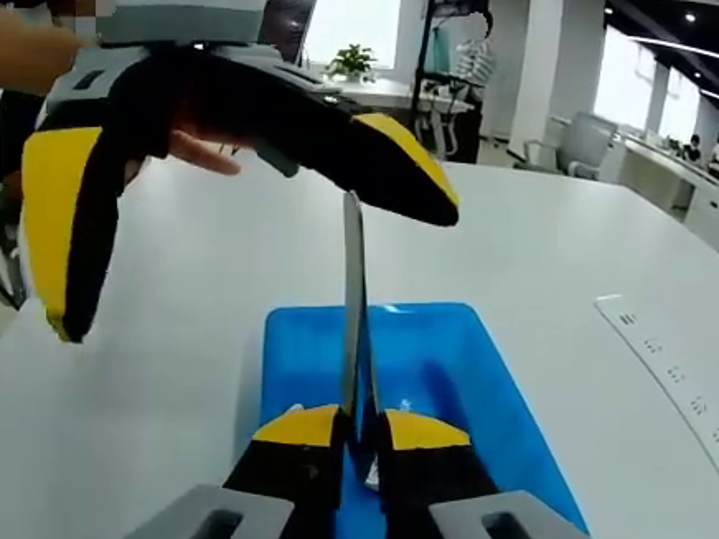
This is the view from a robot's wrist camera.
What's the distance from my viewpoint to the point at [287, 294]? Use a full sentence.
The camera's distance to the point at [287, 294] comes out to 0.283 m.
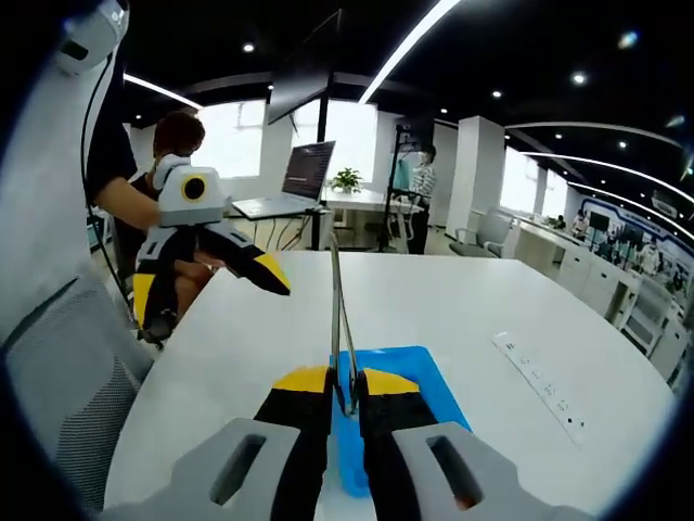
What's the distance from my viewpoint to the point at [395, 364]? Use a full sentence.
The camera's distance to the point at [395, 364] comes out to 0.266 m.
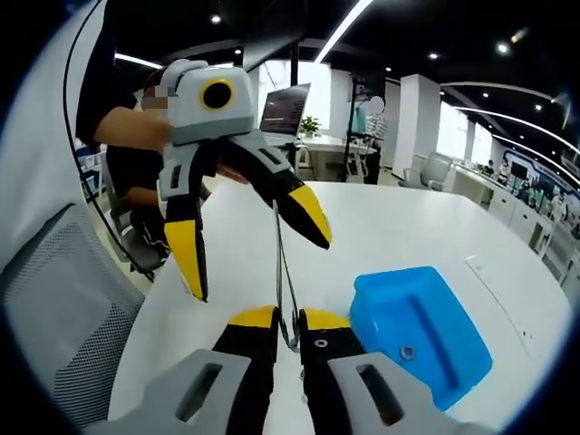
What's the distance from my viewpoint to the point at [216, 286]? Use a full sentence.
The camera's distance to the point at [216, 286] comes out to 0.229 m.
